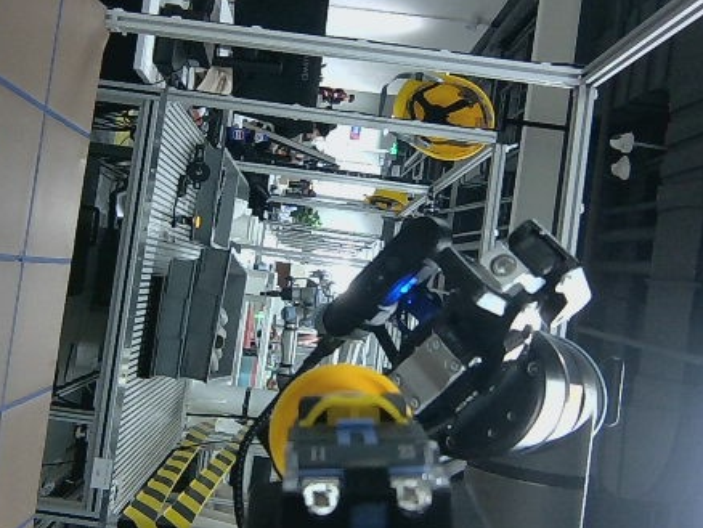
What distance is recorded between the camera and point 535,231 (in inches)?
14.38

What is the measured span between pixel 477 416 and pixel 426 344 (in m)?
0.095

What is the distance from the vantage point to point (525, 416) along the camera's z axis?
40.1cm

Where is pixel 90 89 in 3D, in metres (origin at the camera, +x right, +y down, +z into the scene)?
(-0.463, -0.311, 1.305)

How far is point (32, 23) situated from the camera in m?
1.048

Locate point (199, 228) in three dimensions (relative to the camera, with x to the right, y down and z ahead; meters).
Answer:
(-0.485, -0.113, 2.375)

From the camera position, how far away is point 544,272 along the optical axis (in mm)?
352

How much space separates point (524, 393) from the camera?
1.306ft

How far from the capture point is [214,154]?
2.375m

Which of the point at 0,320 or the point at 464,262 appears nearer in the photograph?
the point at 464,262

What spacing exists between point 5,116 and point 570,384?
2.839 feet

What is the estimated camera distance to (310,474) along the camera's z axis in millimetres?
140

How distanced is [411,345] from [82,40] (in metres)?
1.106

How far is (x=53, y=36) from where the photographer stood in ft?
3.691

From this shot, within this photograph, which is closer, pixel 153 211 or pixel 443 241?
pixel 443 241

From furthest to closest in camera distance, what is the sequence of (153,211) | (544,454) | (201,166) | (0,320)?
(201,166) > (153,211) > (0,320) > (544,454)

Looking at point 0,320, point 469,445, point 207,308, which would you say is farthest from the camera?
point 207,308

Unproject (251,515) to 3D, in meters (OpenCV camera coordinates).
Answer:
(-0.019, 0.047, 0.139)

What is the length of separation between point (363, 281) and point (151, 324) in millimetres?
1718

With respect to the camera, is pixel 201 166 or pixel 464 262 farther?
pixel 201 166

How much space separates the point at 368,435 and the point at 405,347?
186mm

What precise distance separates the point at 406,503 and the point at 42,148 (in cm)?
112.5

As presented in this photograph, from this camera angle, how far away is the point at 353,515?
0.136m
